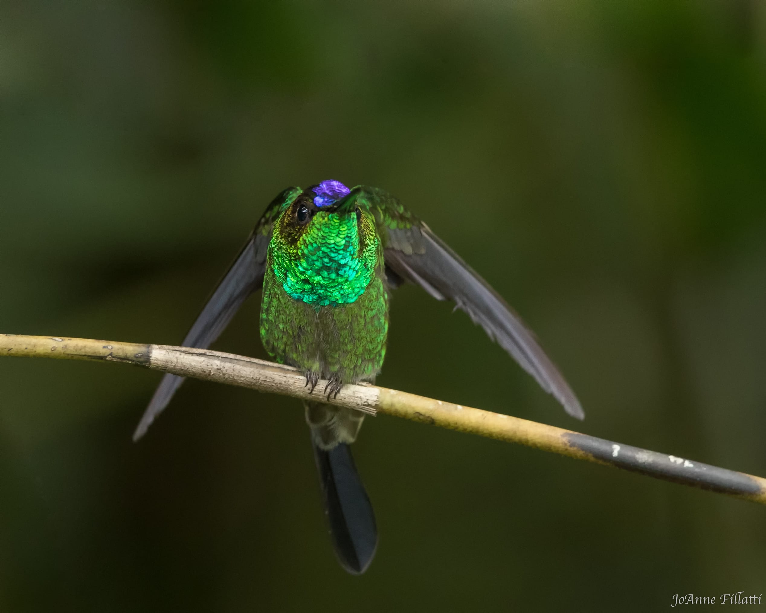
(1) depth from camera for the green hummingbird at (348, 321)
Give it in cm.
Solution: About 20.1 centimetres from the camera.
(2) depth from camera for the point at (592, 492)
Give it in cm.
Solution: About 27.7 centimetres from the camera.
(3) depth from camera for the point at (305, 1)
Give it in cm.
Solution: About 23.1 centimetres from the camera.
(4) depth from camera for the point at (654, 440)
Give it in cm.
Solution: About 27.7 centimetres from the camera.
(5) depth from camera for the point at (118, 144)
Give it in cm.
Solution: About 23.0 centimetres from the camera.
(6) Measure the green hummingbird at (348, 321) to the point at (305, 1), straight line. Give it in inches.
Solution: About 3.6 inches, straight-line.
